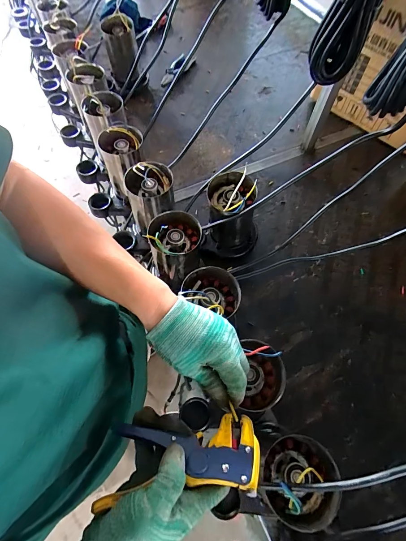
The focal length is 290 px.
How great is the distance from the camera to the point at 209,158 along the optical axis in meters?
0.815

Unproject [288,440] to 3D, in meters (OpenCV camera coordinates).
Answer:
(0.115, 0.227, 0.383)

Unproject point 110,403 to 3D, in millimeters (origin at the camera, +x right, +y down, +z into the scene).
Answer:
(-111, 159, 344)

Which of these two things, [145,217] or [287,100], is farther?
[287,100]

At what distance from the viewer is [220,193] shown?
1.828ft

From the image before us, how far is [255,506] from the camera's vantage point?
0.436 m

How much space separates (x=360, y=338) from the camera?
1.925 feet

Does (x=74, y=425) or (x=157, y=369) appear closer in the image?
(x=74, y=425)

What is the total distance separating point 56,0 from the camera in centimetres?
82.3

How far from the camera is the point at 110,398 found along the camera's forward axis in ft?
1.125

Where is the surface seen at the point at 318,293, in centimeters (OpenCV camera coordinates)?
(25.2, 4.9, 62.7)

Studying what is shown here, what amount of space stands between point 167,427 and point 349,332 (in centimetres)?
43.5

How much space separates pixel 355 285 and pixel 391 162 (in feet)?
1.414

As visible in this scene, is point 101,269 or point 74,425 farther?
point 101,269

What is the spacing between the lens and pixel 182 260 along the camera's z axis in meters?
0.571

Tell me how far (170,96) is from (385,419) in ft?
3.405

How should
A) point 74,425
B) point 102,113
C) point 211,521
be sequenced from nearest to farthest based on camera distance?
1. point 74,425
2. point 102,113
3. point 211,521

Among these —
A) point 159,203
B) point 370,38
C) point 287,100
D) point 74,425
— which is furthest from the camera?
point 287,100

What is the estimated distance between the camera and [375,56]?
30.34 inches

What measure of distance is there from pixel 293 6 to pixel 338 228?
1110 mm

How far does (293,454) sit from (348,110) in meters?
0.954

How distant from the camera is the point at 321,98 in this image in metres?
0.765

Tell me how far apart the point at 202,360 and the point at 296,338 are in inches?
12.94
